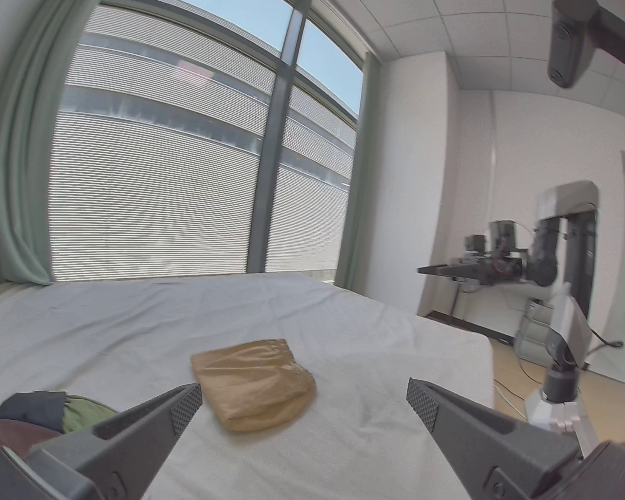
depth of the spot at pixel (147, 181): 40.4 inches.
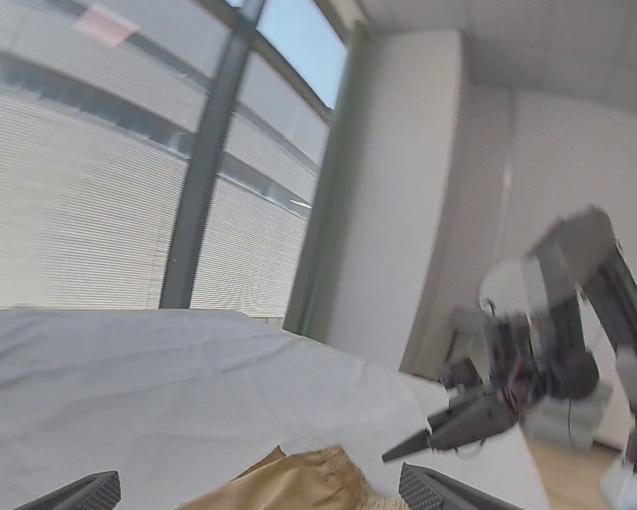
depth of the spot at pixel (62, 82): 33.2 inches.
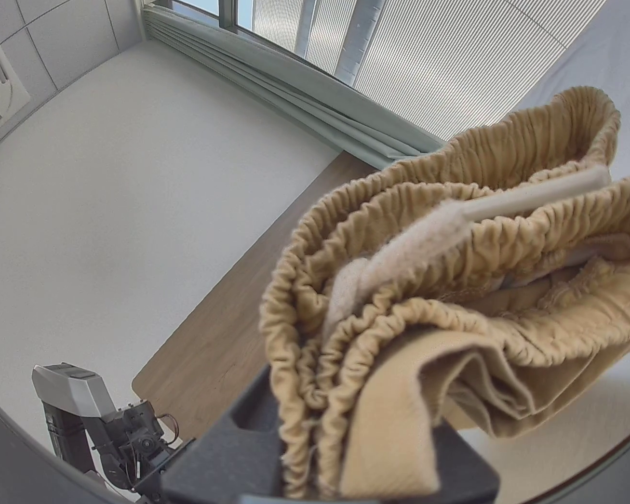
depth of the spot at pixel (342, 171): 47.7 inches.
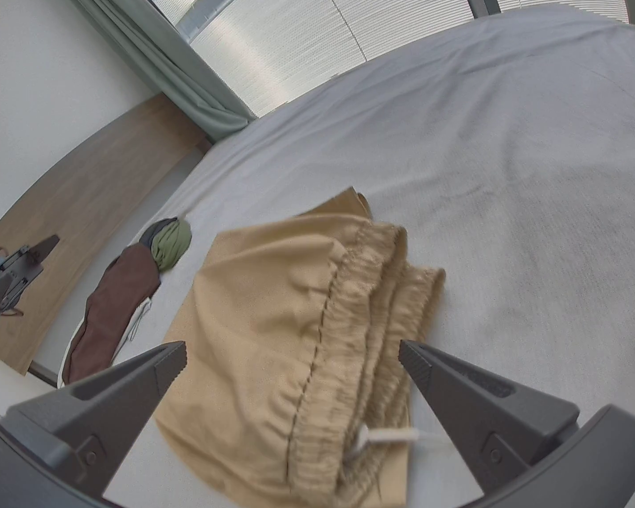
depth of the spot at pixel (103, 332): 12.8 inches.
